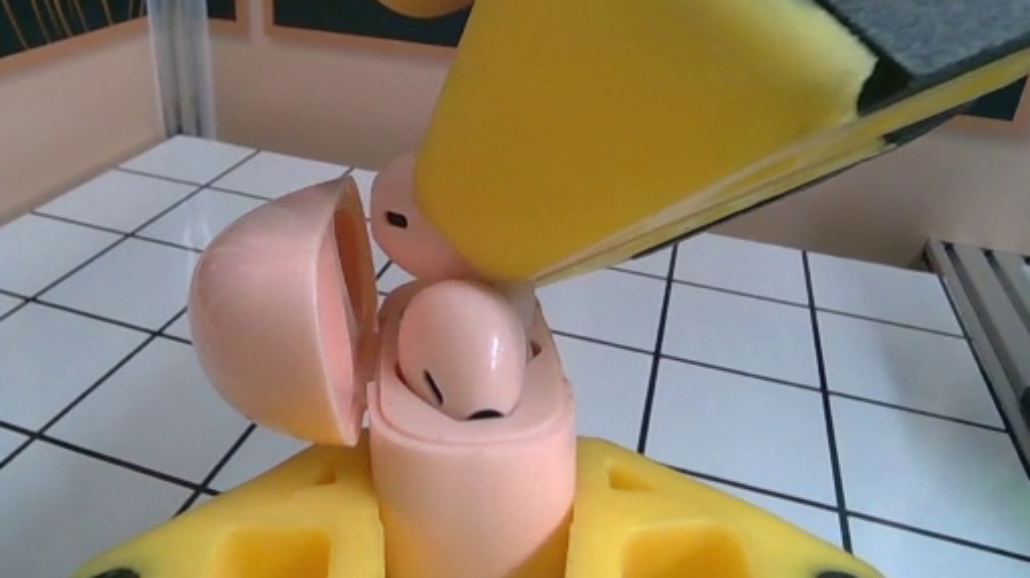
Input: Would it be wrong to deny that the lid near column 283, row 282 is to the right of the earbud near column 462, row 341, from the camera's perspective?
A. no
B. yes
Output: A.
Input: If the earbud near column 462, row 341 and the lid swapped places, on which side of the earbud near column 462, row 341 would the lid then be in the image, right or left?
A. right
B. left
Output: A.
